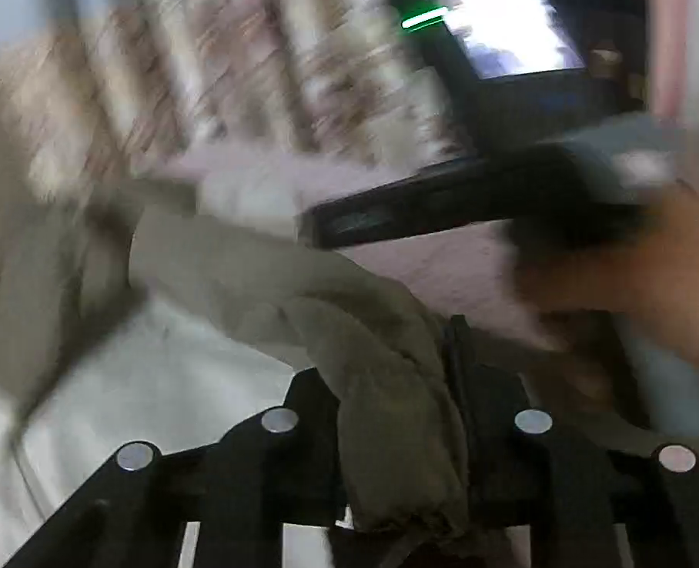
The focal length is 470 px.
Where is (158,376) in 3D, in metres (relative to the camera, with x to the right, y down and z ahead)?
(-0.130, 0.065, 0.301)

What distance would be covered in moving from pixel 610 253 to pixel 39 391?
1.147 feet

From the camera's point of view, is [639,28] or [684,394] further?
[639,28]

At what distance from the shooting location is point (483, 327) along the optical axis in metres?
0.303

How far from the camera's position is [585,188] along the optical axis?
13.2 cm

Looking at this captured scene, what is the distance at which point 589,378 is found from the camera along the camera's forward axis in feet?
0.616

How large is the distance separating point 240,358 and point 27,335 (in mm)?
169

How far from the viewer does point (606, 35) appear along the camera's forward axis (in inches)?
31.52

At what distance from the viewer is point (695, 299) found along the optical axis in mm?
127

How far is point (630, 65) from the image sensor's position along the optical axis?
0.823 m

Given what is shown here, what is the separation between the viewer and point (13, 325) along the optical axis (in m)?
0.297

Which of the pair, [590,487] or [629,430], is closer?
[590,487]

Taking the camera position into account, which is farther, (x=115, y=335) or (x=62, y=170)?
(x=62, y=170)

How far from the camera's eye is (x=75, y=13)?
0.466 metres

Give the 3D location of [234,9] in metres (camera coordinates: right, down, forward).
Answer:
(-0.188, -0.411, 0.626)

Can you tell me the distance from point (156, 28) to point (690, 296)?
702 millimetres

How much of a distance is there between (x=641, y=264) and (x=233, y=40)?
0.691 m

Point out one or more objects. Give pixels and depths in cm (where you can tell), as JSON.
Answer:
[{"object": "olive sleeve", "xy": [396, 377]}, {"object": "jacket", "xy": [109, 399], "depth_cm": 28.6}]
